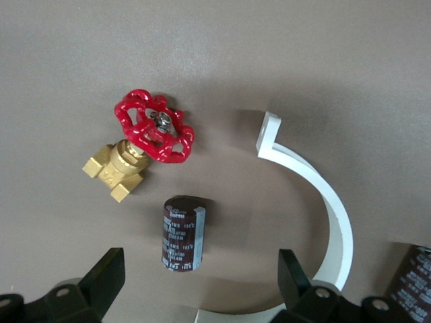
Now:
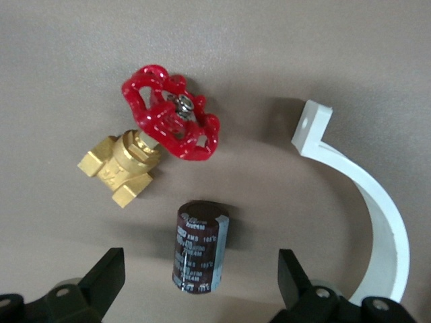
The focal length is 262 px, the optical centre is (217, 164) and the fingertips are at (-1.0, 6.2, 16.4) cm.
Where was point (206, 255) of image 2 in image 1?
[187, 239]
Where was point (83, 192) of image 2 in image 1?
[87, 190]
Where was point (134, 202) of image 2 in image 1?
[128, 198]
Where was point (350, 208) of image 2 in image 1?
[308, 199]
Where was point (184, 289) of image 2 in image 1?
[170, 267]
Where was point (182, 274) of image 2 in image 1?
[169, 256]
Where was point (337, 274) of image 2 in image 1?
[301, 255]
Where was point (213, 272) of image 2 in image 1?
[193, 253]
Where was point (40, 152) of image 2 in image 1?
[52, 158]
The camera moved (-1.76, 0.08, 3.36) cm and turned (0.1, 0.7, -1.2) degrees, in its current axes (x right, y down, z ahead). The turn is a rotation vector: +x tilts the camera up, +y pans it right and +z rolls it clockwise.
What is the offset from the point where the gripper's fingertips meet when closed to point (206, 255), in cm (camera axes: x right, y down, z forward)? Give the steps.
Match in image 1: (187, 239)
Lens distortion: small
With the camera's turn undone = (187, 239) rotated by (-0.1, -0.7, 1.2) degrees = (182, 239)
Disparity in x = 182 - 206 = -24 px
Pixels from centre = 182 - 217 = -35 px
Depth = (focal length * move right - pixels from centre * move ahead) / disparity = (262 * (-1.76) - (-35) * 3.36) / (-24) = (-461.12 - (-117.6)) / (-24) = -343.52 / (-24) = 14.3 cm
Right of the camera = (x - centre x) * depth / focal length = (206 - 217) * 14.3 / 262 = -0.6 cm
Down from the camera = (y - centre y) * depth / focal length = (255 - 164) * 14.3 / 262 = 5.0 cm
Offset = (right, down, depth) - fingertips = (-0.6, 5.0, 14.3) - (-1.0, 6.2, 16.4) = (0.4, -1.2, -2.1) cm
Between the fingers? maybe
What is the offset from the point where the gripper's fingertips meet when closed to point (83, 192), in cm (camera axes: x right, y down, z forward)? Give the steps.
Match in image 1: (87, 190)
Lens distortion: small
With the camera's turn undone = (87, 190) rotated by (-0.1, -0.7, 1.2) degrees = (82, 188)
Disparity in y = 188 - 192 = -4 px, too small to triangulate
Estimated depth: about 16.6 cm
Right of the camera = (x - centre x) * depth / focal length = (83 - 217) * 16.6 / 262 = -8.5 cm
Down from the camera = (y - centre y) * depth / focal length = (192 - 164) * 16.6 / 262 = 1.8 cm
Offset = (right, down, depth) - fingertips = (-8.5, 1.8, 16.6) - (-1.0, 6.2, 16.4) = (-7.5, -4.4, 0.2) cm
Between the fingers? no
